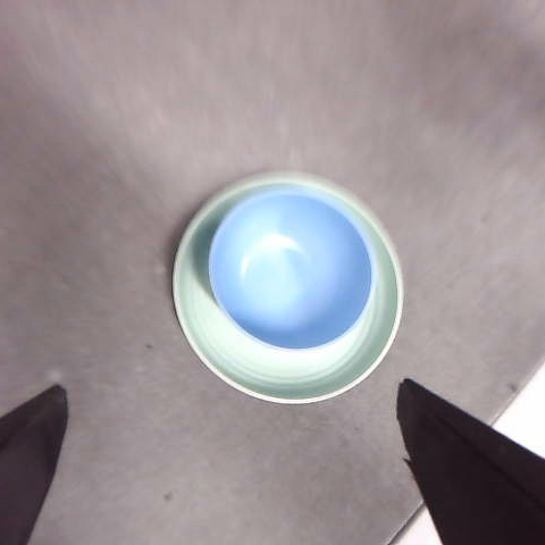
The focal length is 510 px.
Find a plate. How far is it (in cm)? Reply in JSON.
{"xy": [376, 341], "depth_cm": 46.1}
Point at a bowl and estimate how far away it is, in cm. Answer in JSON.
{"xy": [290, 268], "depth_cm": 46.4}
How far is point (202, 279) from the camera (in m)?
0.451
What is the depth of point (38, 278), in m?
0.449
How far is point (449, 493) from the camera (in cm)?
9.8
